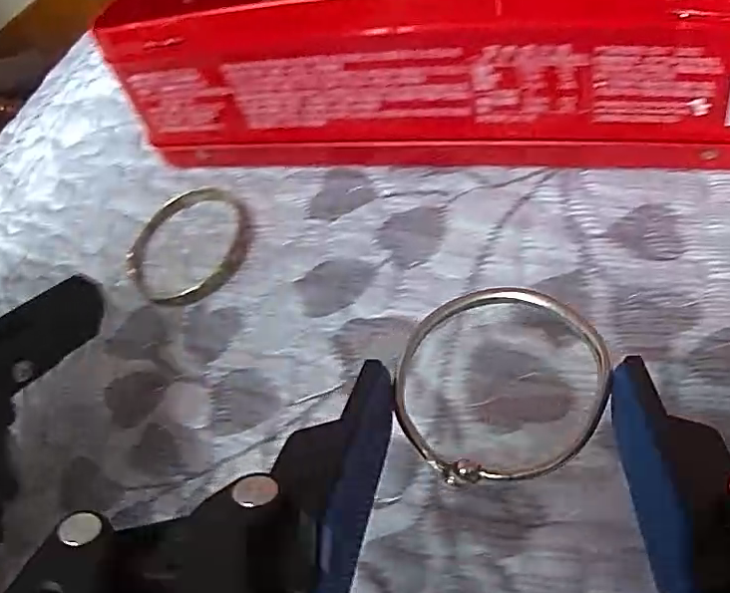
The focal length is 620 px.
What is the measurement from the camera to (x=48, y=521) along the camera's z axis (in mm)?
172

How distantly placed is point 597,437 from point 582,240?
0.061 meters

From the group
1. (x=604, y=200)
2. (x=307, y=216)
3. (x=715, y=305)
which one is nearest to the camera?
(x=715, y=305)

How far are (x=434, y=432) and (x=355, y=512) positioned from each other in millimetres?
67

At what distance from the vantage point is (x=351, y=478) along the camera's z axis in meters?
0.092

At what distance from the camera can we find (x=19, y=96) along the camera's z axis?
138.2 cm

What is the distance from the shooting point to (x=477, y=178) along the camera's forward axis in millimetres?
194

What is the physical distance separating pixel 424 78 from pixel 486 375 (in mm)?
86

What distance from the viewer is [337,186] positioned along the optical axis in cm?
21.0

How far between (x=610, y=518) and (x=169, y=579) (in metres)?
0.099

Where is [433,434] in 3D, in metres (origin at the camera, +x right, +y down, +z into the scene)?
(0.017, 0.035, 0.155)

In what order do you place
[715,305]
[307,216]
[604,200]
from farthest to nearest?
[307,216], [604,200], [715,305]

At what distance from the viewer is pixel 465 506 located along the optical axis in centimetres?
14.1

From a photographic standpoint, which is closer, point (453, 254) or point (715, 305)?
point (715, 305)

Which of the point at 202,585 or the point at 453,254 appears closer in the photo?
the point at 202,585

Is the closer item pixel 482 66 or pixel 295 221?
pixel 482 66

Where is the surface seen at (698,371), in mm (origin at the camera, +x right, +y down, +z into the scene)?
(83, 21, 138)

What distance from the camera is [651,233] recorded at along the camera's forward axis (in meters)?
0.164

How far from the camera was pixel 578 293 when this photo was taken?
16.2 cm

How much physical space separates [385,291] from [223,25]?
0.095 meters

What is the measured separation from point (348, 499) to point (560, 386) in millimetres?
81

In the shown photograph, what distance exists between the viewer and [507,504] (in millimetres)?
138

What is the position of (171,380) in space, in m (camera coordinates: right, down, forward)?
(-0.062, 0.027, 0.188)
